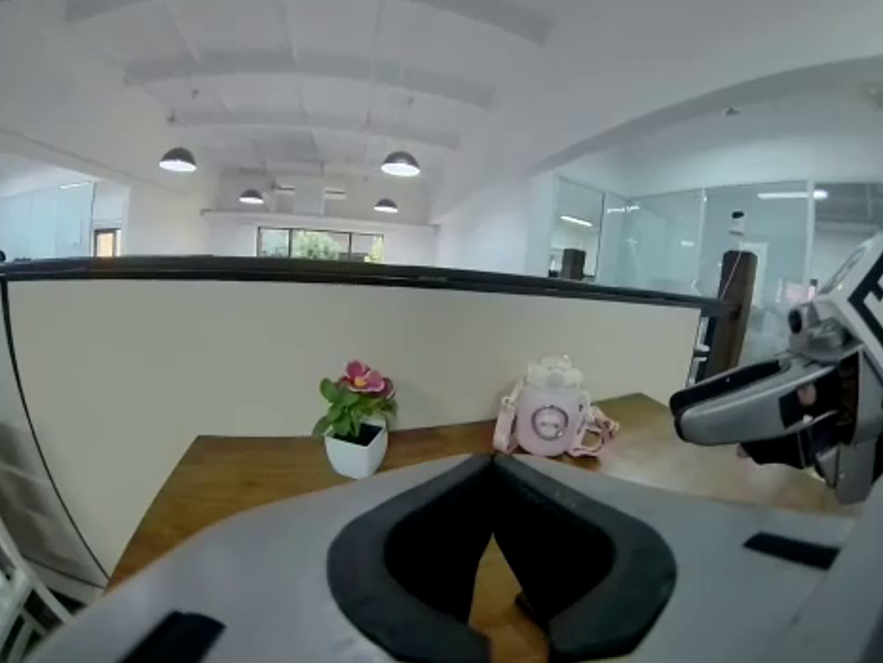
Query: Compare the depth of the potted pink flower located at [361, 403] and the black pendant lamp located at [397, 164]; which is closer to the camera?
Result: the potted pink flower
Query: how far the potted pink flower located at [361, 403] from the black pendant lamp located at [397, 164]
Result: 349.5 cm
